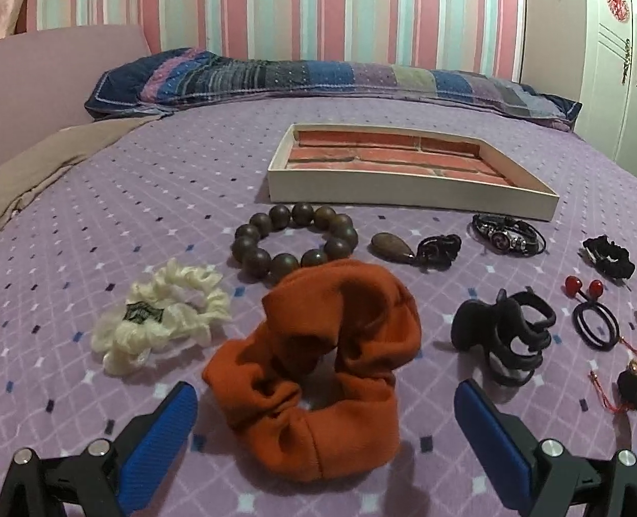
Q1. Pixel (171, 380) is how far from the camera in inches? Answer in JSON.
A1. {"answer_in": 5.6}

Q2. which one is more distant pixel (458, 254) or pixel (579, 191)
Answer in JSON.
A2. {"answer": "pixel (579, 191)"}

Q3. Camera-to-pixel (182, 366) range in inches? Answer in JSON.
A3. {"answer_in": 5.9}

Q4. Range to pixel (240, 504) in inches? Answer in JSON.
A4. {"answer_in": 3.9}

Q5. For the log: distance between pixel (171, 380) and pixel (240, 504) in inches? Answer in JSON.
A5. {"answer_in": 2.9}

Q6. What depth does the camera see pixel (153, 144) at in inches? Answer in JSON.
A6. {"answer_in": 23.2}

